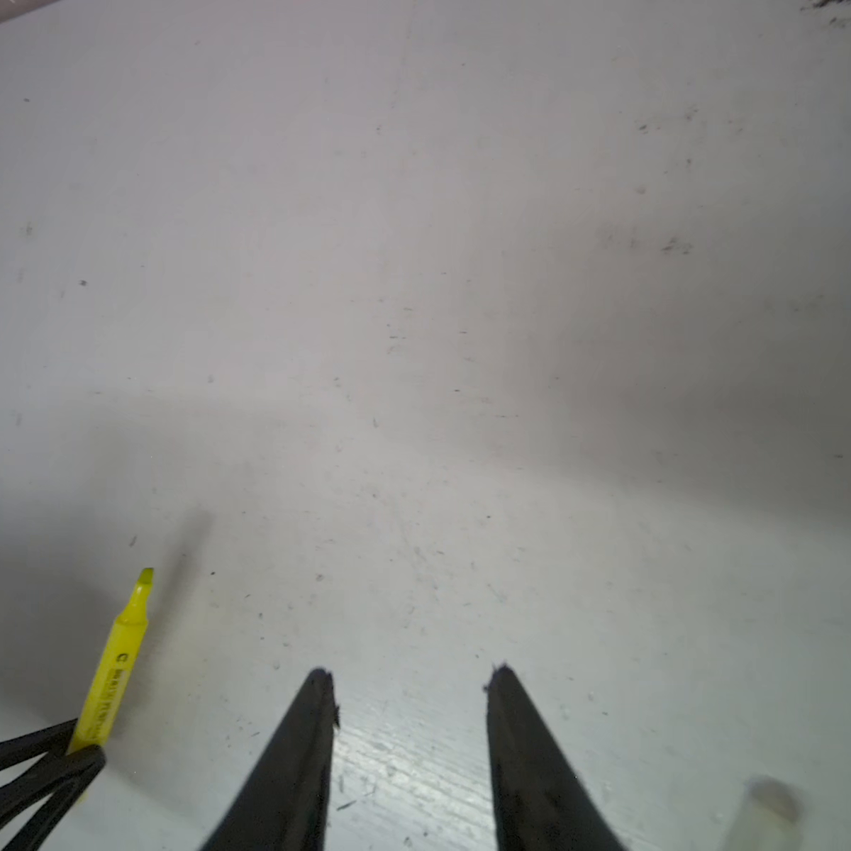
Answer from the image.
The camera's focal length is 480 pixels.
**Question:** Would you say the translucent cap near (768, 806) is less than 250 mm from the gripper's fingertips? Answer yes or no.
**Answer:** yes

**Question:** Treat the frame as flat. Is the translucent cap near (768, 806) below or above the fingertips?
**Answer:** below

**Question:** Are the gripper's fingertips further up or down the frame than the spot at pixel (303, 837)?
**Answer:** up

